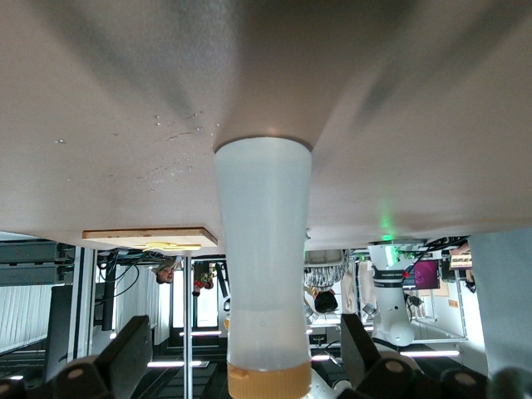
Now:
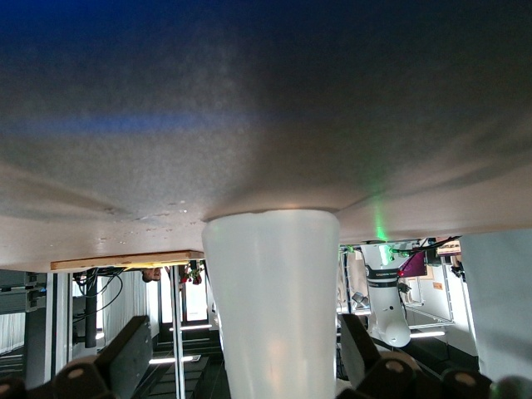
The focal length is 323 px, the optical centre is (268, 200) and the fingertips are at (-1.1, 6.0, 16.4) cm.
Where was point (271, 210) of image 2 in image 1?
[261, 137]
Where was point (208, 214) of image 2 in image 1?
[216, 140]
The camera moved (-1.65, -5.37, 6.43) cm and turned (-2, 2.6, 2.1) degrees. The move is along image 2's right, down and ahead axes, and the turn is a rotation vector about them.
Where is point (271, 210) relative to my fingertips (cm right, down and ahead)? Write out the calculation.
In image 1: (261, 137)
Lens distortion: small
With the camera's turn undone = (261, 137) rotated by (2, -2.6, -2.1) degrees = (244, 126)
Disparity in y = 126 - 210 = -84 px
Pixels from centre = 126 - 200 = -74 px
Depth = (focal length × move down - pixels from centre × move ahead) / disparity = (323 × (-5.37) - (-74) × 6.43) / (-84) = (-1734.51 - (-475.82)) / (-84) = -1258.69 / (-84) = 15.0 cm
Right of the camera = (x - centre x) × depth / focal length = (271 - 268) × 15.0 / 323 = 0.1 cm
Down from the camera = (y - centre y) × depth / focal length = (210 - 200) × 15.0 / 323 = 0.5 cm
From the fingertips = (right, down, depth) - fingertips = (0.1, 0.5, 15.0) - (-1.1, 6.0, 16.4) = (1.2, -5.5, -1.4) cm
Between the fingers? no
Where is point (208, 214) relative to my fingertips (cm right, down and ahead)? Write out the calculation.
In image 1: (216, 140)
Lens distortion: small
With the camera's turn undone = (216, 140) rotated by (2, -2.6, -2.1) degrees = (198, 130)
Disparity in y = 130 - 214 = -84 px
Pixels from centre = 130 - 200 = -70 px
Depth = (focal length × move down - pixels from centre × move ahead) / disparity = (323 × (-5.37) - (-70) × 6.43) / (-84) = (-1734.51 - (-450.1)) / (-84) = -1284.41 / (-84) = 15.3 cm
Right of the camera = (x - centre x) × depth / focal length = (208 - 268) × 15.3 / 323 = -2.8 cm
Down from the camera = (y - centre y) × depth / focal length = (214 - 200) × 15.3 / 323 = 0.7 cm
From the fingertips = (right, down, depth) - fingertips = (-2.8, 0.7, 15.3) - (-1.1, 6.0, 16.4) = (-1.7, -5.3, -1.1) cm
Between the fingers? no
